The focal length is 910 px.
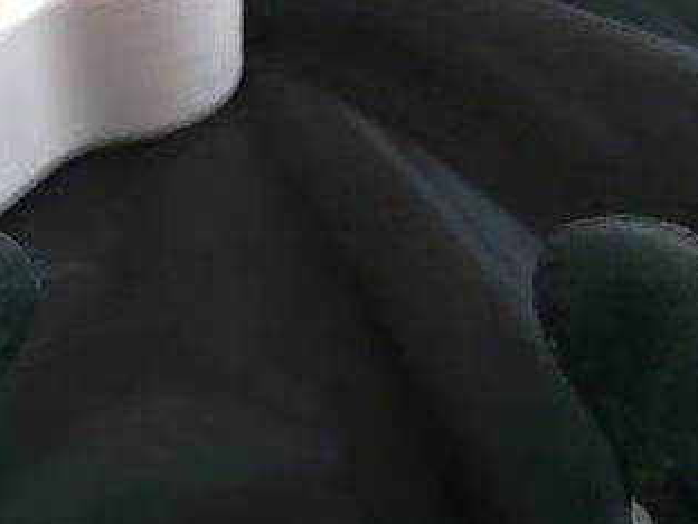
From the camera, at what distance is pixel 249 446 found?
0.119m

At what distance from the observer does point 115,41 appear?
0.514ft

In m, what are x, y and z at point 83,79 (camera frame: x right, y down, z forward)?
(-0.048, -0.033, 0.159)

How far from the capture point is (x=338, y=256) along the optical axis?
0.483 feet

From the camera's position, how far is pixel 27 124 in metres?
0.152

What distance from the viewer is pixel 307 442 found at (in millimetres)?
120

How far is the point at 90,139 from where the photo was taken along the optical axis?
16.9 centimetres

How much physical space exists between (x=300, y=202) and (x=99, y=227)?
0.036 m

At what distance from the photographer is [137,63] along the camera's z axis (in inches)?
6.35

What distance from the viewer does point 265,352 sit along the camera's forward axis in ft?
0.436

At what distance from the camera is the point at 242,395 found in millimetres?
126

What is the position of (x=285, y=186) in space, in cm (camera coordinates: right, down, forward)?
(-1.2, -1.3, 16.2)

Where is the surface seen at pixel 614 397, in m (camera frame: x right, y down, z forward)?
(0.024, 0.012, 0.091)
